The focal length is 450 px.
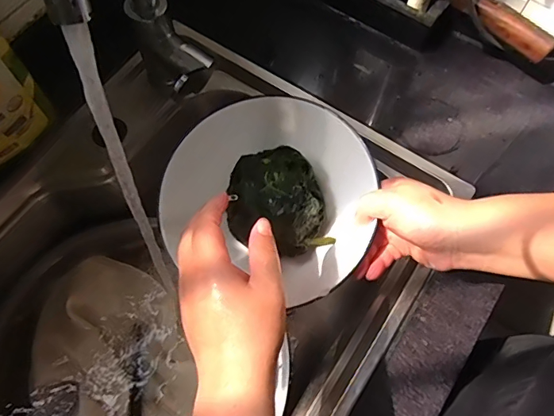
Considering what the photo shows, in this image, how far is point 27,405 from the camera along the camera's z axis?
48.9 centimetres

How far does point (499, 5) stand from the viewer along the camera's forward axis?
50.9cm

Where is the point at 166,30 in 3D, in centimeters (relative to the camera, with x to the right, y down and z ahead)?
(-11.9, -19.1, 48.9)

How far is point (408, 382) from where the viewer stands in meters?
0.423

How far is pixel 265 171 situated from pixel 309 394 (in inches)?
9.09

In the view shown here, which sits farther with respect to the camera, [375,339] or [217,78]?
[217,78]

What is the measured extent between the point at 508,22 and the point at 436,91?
0.335 feet

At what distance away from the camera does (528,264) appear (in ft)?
1.104

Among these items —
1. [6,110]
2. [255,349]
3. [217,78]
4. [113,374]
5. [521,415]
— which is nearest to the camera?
[521,415]

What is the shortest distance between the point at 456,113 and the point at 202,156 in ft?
1.024

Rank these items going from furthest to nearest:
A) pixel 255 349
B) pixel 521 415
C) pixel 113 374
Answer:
pixel 113 374
pixel 255 349
pixel 521 415

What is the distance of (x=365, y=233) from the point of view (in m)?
0.382

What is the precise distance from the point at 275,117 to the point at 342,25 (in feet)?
0.823

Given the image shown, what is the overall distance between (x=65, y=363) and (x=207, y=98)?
33.7 centimetres

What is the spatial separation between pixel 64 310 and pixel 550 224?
19.50 inches

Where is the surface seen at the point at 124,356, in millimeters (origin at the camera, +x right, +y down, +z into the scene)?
(-172, 167, 512)

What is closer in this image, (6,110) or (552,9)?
(6,110)

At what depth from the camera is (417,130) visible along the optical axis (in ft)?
1.724

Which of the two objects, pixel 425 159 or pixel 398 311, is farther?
pixel 425 159

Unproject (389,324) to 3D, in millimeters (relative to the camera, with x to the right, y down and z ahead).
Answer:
(110, 114, 444)

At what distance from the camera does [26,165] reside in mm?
607

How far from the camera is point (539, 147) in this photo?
1.705 ft

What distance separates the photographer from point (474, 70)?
565mm
